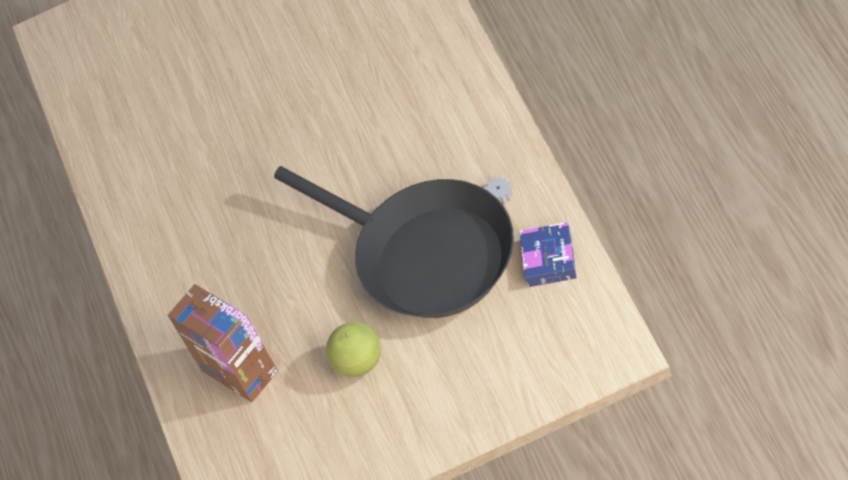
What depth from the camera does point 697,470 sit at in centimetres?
411.4

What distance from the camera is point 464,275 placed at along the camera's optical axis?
3.416m

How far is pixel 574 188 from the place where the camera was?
450.2cm

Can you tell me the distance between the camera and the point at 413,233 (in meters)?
3.478

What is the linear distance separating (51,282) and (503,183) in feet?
4.883

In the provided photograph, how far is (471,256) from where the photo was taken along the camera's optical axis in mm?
3431

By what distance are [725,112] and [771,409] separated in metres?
0.666

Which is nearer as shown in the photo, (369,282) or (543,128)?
(369,282)

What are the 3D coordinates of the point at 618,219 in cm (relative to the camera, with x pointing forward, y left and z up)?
(444.0, -37.2, 3.9)

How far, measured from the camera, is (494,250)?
3.428 metres

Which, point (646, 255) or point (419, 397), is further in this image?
point (646, 255)

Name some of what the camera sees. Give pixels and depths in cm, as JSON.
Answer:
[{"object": "box", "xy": [547, 254], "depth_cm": 337.4}]

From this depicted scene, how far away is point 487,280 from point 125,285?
0.570 metres

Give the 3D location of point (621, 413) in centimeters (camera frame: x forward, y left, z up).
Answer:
(421.1, -35.9, -31.5)

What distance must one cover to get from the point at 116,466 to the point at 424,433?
1.259 meters

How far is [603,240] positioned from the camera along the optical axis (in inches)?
174.08

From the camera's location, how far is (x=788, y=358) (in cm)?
419.4

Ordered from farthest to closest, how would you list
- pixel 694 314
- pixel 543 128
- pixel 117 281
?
pixel 543 128 > pixel 694 314 > pixel 117 281
